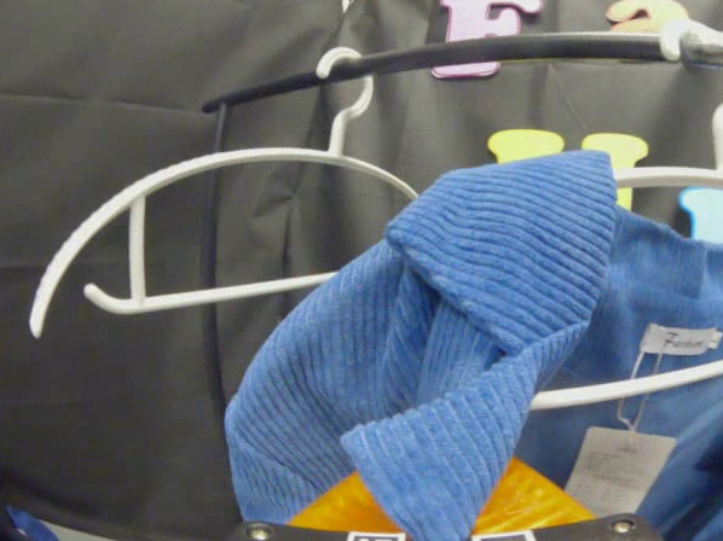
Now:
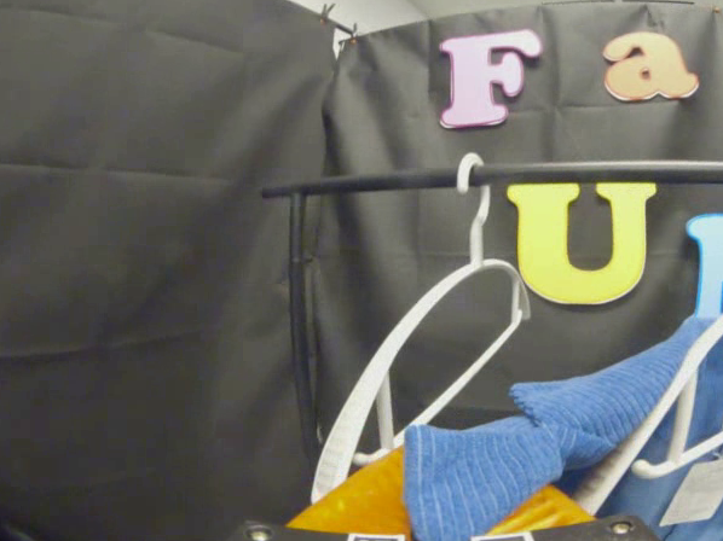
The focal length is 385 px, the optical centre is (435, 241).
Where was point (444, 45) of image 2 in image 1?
[444, 0]
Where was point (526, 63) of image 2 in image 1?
[524, 19]
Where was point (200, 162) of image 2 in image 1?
[193, 100]
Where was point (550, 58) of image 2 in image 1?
[550, 15]
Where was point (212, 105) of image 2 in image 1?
[212, 50]
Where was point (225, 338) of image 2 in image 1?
[194, 266]
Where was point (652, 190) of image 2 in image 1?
[643, 150]
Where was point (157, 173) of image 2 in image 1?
[151, 108]
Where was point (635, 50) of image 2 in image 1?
[640, 12]
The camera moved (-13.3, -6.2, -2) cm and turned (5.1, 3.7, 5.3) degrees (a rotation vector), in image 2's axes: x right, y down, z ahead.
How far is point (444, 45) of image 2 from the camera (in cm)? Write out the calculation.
Match in image 1: (444, 0)
Lens distortion: too large to triangulate
Depth by eye ≈ 110.3 cm
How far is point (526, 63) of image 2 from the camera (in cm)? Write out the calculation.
Match in image 1: (524, 19)
Lens distortion: too large to triangulate
Depth by eye ≈ 100.2 cm
